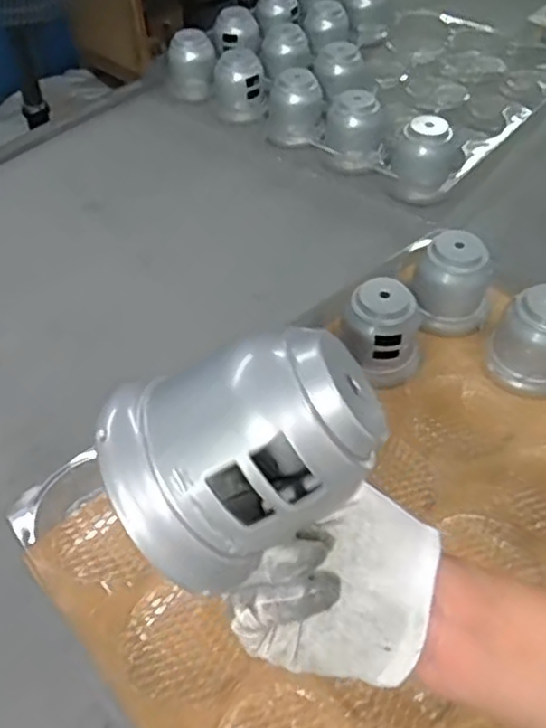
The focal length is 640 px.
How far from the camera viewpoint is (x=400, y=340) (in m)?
0.610

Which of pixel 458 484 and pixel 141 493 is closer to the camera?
pixel 141 493

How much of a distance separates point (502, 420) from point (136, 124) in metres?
0.681

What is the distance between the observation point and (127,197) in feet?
2.841

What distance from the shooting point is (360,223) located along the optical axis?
83.7cm

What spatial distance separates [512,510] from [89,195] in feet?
2.170

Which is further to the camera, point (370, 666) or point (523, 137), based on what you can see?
point (523, 137)

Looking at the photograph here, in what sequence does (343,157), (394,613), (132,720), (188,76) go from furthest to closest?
(188,76), (343,157), (132,720), (394,613)

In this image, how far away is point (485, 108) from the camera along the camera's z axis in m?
0.999

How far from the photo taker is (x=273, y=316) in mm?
805

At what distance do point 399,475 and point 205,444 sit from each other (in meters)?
0.390

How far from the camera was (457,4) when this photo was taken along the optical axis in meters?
1.756

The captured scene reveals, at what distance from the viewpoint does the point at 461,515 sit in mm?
553

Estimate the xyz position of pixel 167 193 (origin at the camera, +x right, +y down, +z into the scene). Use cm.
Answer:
(-14.4, -23.4, 86.5)

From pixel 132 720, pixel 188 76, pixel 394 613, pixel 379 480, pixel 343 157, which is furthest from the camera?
pixel 188 76

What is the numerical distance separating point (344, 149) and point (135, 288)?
344 millimetres

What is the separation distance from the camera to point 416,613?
0.861 feet

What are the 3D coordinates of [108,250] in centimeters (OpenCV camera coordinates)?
(-21.9, -15.2, 84.0)

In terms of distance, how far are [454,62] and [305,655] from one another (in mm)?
1045

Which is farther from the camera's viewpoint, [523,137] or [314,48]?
[314,48]

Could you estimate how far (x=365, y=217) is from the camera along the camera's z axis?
84.3 centimetres

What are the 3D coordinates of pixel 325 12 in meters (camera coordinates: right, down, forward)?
(0.090, -0.601, 1.087)

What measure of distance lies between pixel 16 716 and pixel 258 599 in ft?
1.007
